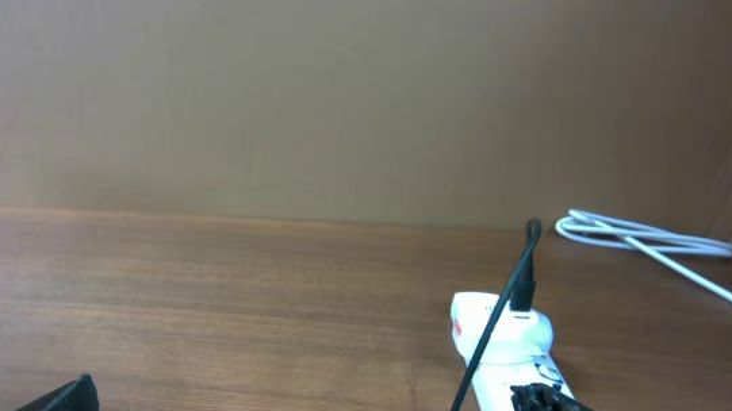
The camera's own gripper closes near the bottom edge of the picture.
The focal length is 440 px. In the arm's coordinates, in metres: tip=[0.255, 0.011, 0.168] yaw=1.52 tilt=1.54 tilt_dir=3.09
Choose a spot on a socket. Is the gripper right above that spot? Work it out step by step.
Socket: pixel (508, 354)
Spot straight below the gripper: below the picture
Offset right in the picture ≈ 0.151 m
Offset up in the picture ≈ 0.188 m
Picture right, in the arm's axes = (cos(yaw), sin(yaw)) = (cos(1.52), sin(1.52)) = (0.051, 0.999)
Picture up, in the arm's axes = (-sin(yaw), cos(yaw)) = (-0.999, 0.051)
Move = offset right × picture right + offset up × picture up = 0.151 × (0.051, 0.999) + 0.188 × (-0.999, 0.051) = (-0.180, 0.160) m
Goal = tip + move = (0.255, 0.011) + (-0.180, 0.160) = (0.075, 0.171) m
Distance to move = √((-0.180)² + 0.160²) = 0.241 m
Lined up (within 0.02 m)? 0.241 ≥ 0.02, so no
